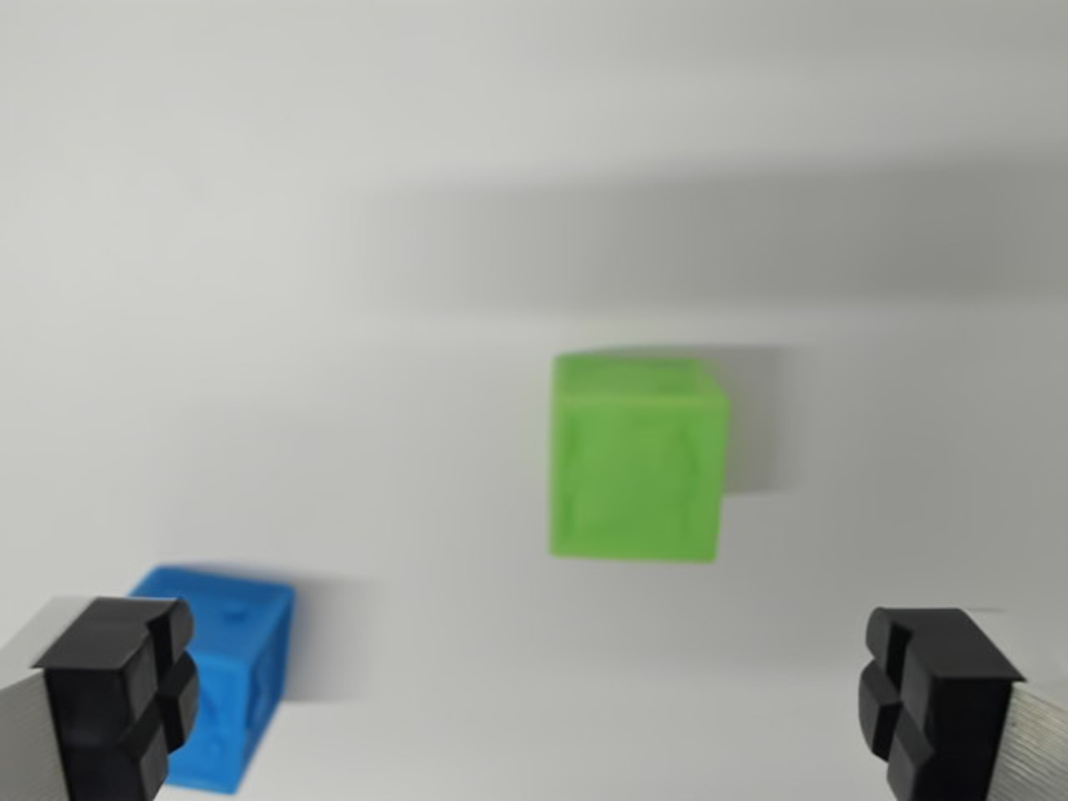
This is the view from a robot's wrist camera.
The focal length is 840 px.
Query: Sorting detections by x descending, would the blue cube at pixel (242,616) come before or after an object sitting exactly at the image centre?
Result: after
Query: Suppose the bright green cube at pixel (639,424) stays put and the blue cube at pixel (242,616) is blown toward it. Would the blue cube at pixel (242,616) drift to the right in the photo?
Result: yes
